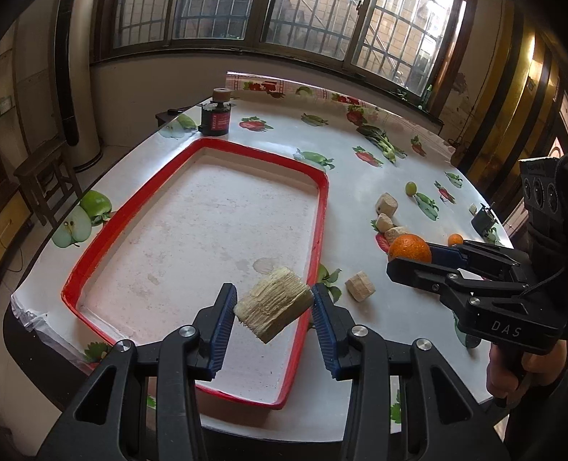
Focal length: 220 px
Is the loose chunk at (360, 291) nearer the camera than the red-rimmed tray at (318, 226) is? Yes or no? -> Yes.
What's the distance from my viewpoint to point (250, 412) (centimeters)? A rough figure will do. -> About 13 cm.
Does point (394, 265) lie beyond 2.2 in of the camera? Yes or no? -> Yes.
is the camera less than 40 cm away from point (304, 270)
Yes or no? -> Yes.
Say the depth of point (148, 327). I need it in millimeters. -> About 148 mm.
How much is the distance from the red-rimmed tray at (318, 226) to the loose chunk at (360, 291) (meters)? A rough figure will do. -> About 0.09 m.
